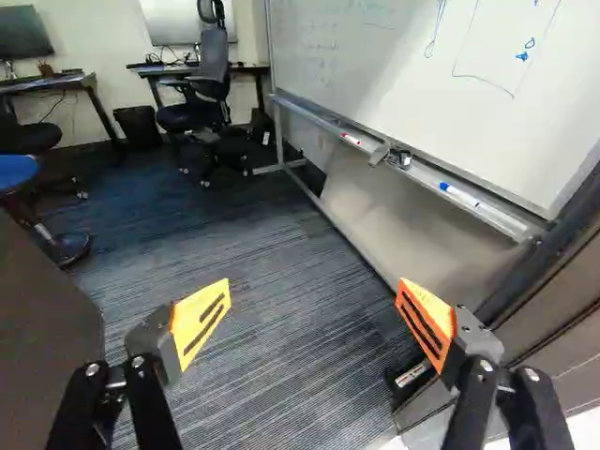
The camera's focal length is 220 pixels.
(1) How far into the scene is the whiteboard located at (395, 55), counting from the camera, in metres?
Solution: 0.718 metres
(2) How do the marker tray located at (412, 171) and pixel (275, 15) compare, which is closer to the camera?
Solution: The marker tray located at (412, 171)
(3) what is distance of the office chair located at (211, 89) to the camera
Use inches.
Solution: 65.9 inches
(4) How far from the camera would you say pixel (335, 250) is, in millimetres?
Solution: 1406 millimetres
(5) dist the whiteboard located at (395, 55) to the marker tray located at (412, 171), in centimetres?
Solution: 37.6 centimetres
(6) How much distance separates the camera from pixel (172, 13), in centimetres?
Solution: 201.4 centimetres
